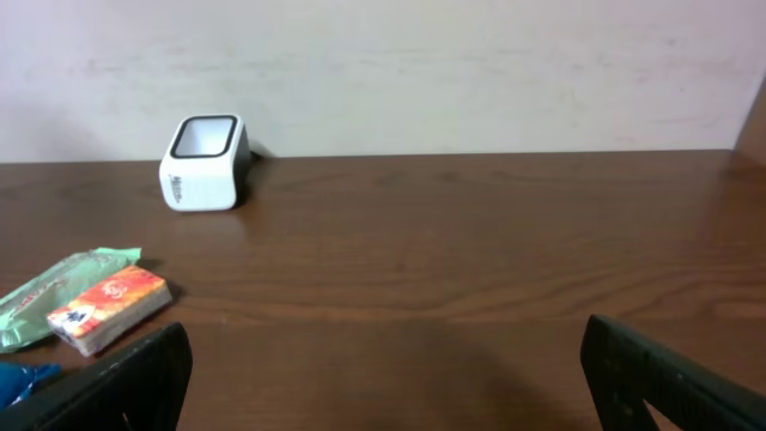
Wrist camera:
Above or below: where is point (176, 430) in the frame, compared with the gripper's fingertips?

Below

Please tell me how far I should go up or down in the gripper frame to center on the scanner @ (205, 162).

6.1 centimetres down

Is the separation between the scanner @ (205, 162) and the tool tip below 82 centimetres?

Yes

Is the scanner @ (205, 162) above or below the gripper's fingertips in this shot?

Above

